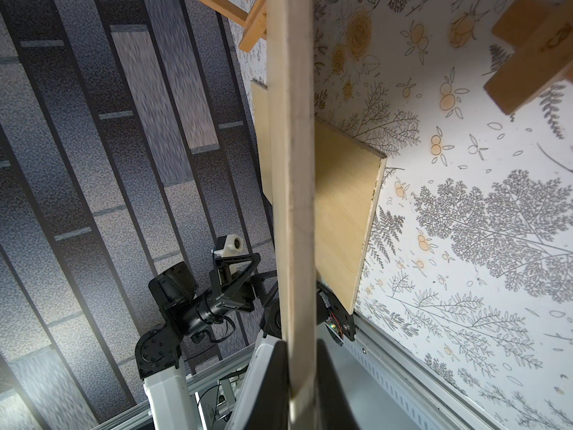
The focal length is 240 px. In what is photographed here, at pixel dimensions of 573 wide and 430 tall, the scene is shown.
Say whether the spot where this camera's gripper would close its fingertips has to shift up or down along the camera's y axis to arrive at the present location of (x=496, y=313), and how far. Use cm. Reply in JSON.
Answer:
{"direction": "down", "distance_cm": 3.0}

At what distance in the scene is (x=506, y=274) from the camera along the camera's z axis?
7.27 inches

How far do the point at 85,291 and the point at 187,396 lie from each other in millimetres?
413

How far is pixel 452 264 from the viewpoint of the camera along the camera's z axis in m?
0.226

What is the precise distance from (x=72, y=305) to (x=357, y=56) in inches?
31.79

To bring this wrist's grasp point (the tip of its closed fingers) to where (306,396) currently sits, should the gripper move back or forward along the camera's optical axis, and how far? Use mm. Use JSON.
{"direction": "back", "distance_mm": 23}

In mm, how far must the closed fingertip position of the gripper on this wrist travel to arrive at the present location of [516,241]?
188

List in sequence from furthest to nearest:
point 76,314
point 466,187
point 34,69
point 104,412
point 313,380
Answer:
point 104,412
point 76,314
point 34,69
point 466,187
point 313,380

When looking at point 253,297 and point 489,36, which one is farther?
point 253,297

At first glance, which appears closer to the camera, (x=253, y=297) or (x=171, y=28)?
(x=253, y=297)

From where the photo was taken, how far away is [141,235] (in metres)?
0.669

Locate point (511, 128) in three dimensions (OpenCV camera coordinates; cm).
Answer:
(15.6, -5.6, 15.8)

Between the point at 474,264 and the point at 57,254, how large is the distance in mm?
822

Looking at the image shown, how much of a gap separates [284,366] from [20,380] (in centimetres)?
89.5

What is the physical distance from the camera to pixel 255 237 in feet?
2.599

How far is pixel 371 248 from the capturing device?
337mm

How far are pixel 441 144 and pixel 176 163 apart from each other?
64.8cm

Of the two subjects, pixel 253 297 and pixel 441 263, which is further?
pixel 253 297

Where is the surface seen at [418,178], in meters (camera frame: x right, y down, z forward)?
(0.135, -0.035, 0.237)

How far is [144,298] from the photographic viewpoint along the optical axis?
69.1 cm

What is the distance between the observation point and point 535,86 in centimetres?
11.4

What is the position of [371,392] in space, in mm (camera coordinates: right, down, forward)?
(168, 325, 462)

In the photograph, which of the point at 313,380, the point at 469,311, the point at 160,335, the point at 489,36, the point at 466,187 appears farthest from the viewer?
the point at 160,335

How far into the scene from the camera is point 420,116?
0.711 ft

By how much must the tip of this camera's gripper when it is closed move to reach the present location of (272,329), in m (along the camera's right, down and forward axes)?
(-0.031, 0.156, 0.375)

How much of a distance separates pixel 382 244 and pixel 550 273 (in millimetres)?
167

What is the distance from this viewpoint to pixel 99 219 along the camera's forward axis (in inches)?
24.78
